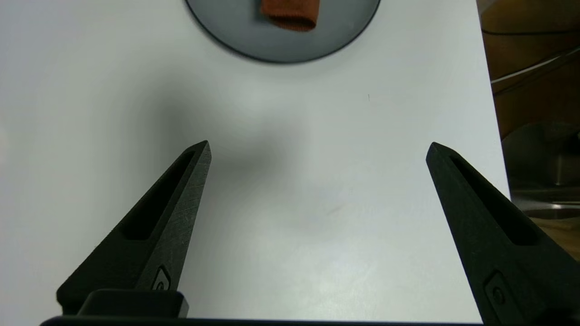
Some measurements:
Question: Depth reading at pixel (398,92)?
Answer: around 354 mm

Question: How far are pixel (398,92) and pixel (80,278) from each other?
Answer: around 356 mm

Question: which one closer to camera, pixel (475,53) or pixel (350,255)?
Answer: pixel (350,255)

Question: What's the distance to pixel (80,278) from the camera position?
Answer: around 67 mm

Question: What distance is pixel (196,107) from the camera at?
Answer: around 324 mm

